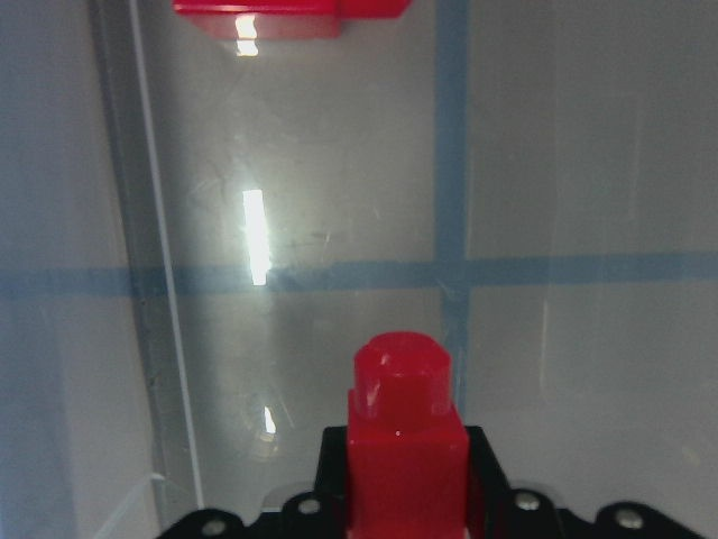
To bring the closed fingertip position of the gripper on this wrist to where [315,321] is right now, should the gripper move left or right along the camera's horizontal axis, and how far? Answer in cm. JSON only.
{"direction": "left", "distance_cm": 2.8}

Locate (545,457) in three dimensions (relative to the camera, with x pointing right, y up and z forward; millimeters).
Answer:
(68, -69, 193)

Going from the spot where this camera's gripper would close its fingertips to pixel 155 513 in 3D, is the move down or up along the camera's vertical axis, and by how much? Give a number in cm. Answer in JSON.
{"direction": "down", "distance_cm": 3.2}

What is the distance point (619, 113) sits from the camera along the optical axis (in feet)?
0.539

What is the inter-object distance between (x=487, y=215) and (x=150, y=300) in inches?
4.54

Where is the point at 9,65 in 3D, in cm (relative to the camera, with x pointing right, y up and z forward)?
(-10.4, 6.1, 15.3)

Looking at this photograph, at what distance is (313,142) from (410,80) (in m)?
0.035

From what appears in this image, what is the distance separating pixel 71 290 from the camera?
0.171 metres

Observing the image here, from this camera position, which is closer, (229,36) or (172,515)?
(229,36)

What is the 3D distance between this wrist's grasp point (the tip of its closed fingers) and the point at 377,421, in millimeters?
35

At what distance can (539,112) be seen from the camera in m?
0.164

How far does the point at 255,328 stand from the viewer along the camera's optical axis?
0.584 ft

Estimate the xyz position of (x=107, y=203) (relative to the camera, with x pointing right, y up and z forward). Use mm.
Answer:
(-80, 21, 164)

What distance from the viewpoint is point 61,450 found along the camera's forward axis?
0.606 ft

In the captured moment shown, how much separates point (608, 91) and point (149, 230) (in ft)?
0.499

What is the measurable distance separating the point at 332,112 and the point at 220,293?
7.0 centimetres

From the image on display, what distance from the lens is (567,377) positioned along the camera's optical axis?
7.30 inches

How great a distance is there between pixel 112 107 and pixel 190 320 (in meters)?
0.071

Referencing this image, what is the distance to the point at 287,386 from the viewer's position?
0.183 meters

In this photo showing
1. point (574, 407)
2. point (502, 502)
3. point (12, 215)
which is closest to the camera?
point (502, 502)

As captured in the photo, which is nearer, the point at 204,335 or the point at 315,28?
the point at 315,28

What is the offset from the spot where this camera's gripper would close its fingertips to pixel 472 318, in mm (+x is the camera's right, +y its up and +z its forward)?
(26, 41, 19)

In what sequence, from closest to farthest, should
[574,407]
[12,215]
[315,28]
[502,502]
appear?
1. [502,502]
2. [315,28]
3. [12,215]
4. [574,407]

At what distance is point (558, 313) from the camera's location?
0.590ft

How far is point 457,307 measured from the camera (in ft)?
0.585

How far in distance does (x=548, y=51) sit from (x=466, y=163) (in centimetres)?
4.1
